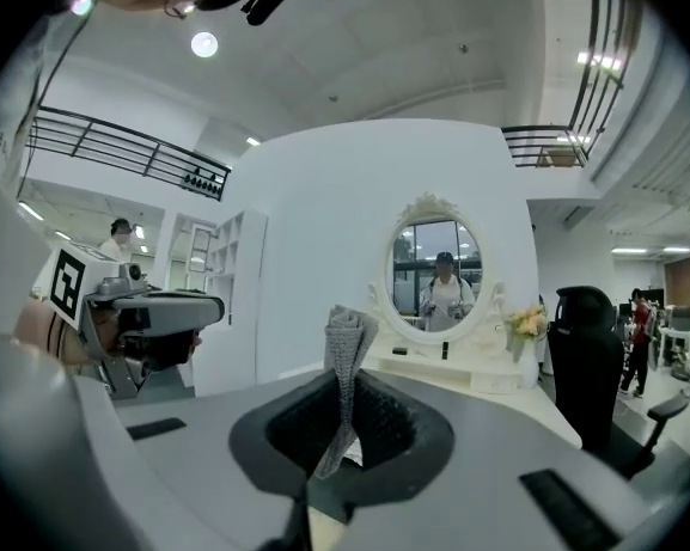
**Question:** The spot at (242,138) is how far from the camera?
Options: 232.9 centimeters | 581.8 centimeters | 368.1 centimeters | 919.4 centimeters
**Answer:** 368.1 centimeters

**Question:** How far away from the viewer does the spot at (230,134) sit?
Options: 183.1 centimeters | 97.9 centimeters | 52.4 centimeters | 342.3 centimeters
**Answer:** 342.3 centimeters

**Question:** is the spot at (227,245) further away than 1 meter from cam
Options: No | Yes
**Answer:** Yes

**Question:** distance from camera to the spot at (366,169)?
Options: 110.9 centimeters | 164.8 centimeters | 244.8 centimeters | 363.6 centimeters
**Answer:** 110.9 centimeters

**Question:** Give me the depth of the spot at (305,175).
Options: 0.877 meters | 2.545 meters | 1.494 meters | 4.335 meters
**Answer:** 1.494 meters

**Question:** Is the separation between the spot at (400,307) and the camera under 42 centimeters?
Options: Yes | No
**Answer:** No

